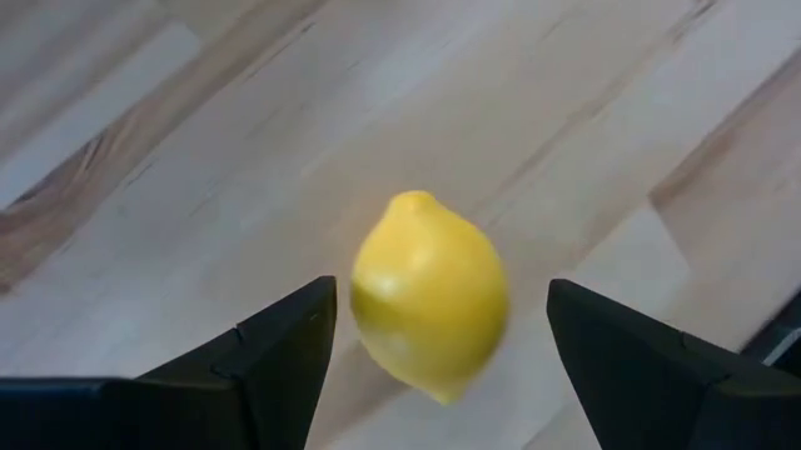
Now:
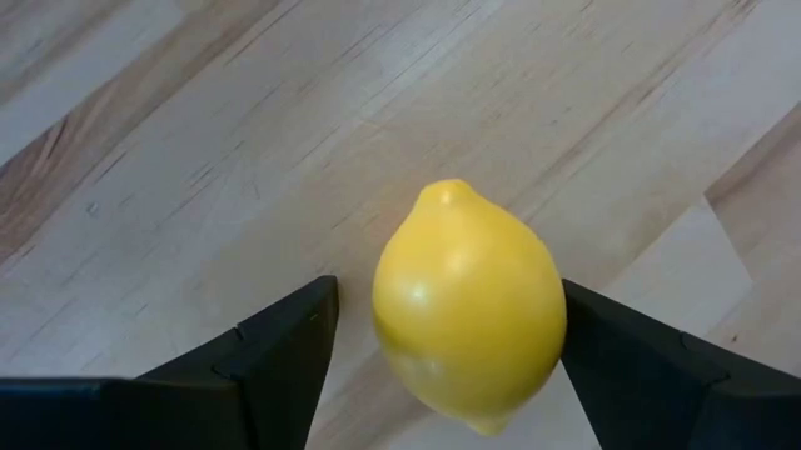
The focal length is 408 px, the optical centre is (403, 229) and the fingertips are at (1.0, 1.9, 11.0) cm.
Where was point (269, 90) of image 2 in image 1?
[275, 109]
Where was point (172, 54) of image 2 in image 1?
[191, 79]
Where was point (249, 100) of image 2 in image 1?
[258, 117]
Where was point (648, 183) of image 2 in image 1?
[598, 187]
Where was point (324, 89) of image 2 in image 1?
[322, 107]
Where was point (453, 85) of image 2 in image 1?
[432, 104]
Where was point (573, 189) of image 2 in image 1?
[532, 194]
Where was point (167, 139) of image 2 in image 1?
[186, 151]
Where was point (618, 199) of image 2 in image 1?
[572, 201]
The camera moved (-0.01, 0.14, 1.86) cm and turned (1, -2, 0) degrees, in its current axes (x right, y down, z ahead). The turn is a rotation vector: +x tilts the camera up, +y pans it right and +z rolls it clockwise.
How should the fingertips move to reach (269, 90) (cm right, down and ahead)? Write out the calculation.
Same point in image 1: (275, 109)
Lens distortion: small
Corrected for the turn = (275, 109) rotated by (-1, 2, 0) degrees = (291, 118)
Disparity in y = 118 - 90 = 28 px
Pixels from centre = 118 - 229 = -111 px
Depth = (focal length * move down - pixels from centre * move ahead) / disparity = (408 * 0.14 - (-111) * 1.86) / 28 = (57.12 - (-206.46)) / 28 = 263.58 / 28 = 9.4 cm
Right of the camera = (x - centre x) * depth / focal length = (269 - 403) * 9.4 / 408 = -3.1 cm
Down from the camera = (y - centre y) * depth / focal length = (90 - 229) * 9.4 / 408 = -3.2 cm
From the fingertips = (right, down, depth) - fingertips = (-3.1, -3.2, 9.4) - (1.0, 1.9, 11.0) = (-4.1, -5.1, -1.6) cm
Between the fingers? no
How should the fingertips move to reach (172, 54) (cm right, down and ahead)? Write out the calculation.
Same point in image 1: (191, 79)
Lens distortion: small
Corrected for the turn = (191, 79) rotated by (-1, 2, 0) degrees = (210, 90)
Disparity in x = 210 - 172 = 38 px
Pixels from centre = 210 - 403 = -193 px
Depth = (focal length * move right - pixels from centre * move ahead) / disparity = (408 * (-0.01) - (-193) * 1.86) / 38 = (-4.08 - (-358.98)) / 38 = 354.9 / 38 = 9.3 cm
Right of the camera = (x - centre x) * depth / focal length = (172 - 403) * 9.3 / 408 = -5.3 cm
Down from the camera = (y - centre y) * depth / focal length = (54 - 229) * 9.3 / 408 = -4.0 cm
From the fingertips = (right, down, depth) - fingertips = (-5.3, -4.0, 9.3) - (1.0, 1.9, 11.0) = (-6.3, -5.9, -1.7) cm
Between the fingers? no
